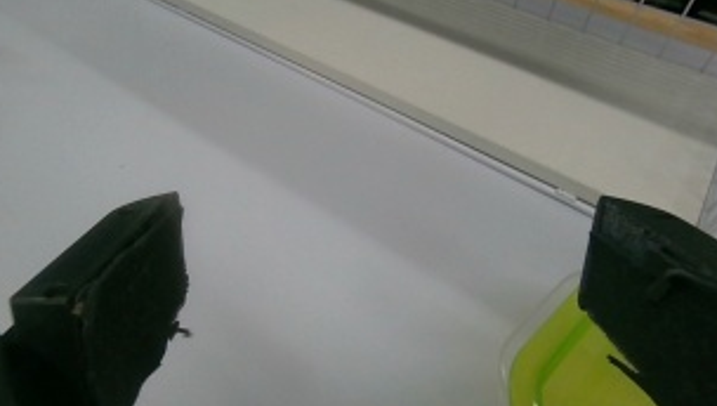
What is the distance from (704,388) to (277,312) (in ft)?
0.52

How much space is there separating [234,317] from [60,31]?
25.9 centimetres

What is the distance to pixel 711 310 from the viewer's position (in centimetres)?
6.7

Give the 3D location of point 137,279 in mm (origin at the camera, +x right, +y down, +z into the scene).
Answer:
(-32, 11, 73)

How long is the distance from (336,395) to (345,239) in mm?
73

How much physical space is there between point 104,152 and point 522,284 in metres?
0.21

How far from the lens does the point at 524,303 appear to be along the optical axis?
0.22m

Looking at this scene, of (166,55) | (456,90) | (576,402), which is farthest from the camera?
(166,55)

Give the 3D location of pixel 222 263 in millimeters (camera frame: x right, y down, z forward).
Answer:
(-58, 26, 217)

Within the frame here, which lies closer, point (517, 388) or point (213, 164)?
point (517, 388)

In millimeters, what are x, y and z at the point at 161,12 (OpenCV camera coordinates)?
(-143, -138, 363)

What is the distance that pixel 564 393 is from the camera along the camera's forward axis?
0.630 feet

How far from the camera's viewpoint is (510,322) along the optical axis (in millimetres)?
212

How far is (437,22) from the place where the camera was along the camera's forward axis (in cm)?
35.7

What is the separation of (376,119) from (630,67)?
0.17 metres

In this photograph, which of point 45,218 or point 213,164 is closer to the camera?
point 45,218

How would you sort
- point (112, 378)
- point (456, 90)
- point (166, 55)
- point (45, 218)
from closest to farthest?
point (112, 378)
point (45, 218)
point (456, 90)
point (166, 55)

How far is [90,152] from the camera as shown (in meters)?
0.26

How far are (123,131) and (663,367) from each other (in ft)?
0.87

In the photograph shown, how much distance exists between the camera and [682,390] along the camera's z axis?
72 millimetres

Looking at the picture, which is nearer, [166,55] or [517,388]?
[517,388]

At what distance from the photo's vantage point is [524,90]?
1.003 feet

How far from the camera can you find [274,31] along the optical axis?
330 mm
